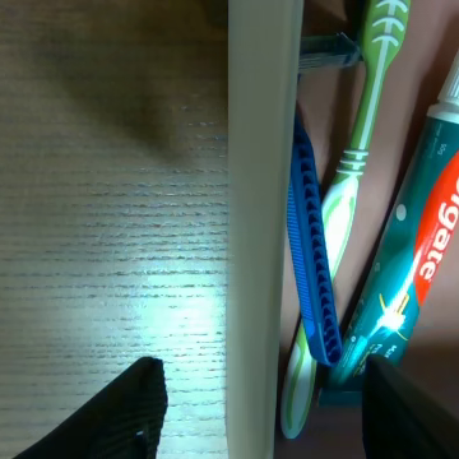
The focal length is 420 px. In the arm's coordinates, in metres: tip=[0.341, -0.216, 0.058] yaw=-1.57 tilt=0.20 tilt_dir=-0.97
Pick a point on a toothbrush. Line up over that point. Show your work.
Toothbrush: at (379, 37)
Spot straight below the gripper: (222, 259)
Gap right in the image: about 0.049 m
Gap up in the image: about 0.077 m
Image right, in the arm's axes = (cos(yaw), sin(yaw)) = (cos(-1.57), sin(-1.57)) = (0.001, -1.000)
Image up, in the arm's axes = (-sin(yaw), cos(yaw)) = (1.000, 0.001)
Move = gap right * image right + gap up * image up = 0.049 * (0.001, -1.000) + 0.077 * (1.000, 0.001) = (0.077, -0.049) m
New position = tip + move = (0.341, -0.216) + (0.077, -0.049) = (0.418, -0.265) m
Length of the move = sqrt(0.077^2 + (-0.049)^2) = 0.091 m
Lined up before the move (within 0.02 m)? 0.091 >= 0.02, so no
